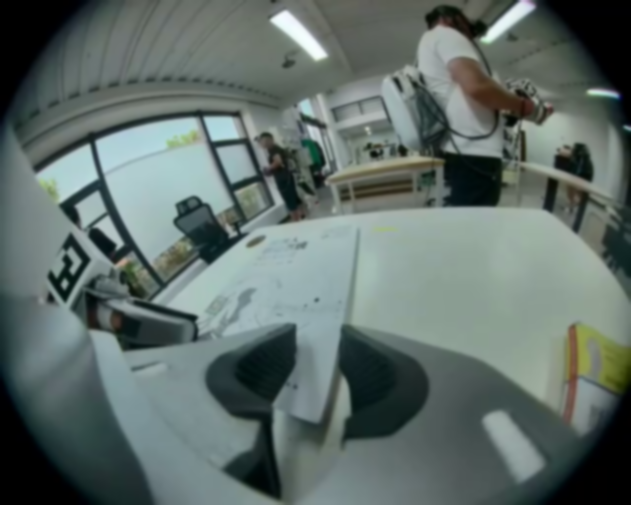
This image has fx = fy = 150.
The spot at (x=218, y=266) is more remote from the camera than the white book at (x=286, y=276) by 13.2 cm.
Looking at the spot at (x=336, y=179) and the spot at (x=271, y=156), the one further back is the spot at (x=271, y=156).
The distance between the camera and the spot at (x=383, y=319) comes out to 11.3 cm.
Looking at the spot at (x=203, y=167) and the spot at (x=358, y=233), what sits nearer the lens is the spot at (x=358, y=233).
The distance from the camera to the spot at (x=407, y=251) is 17.0 cm.
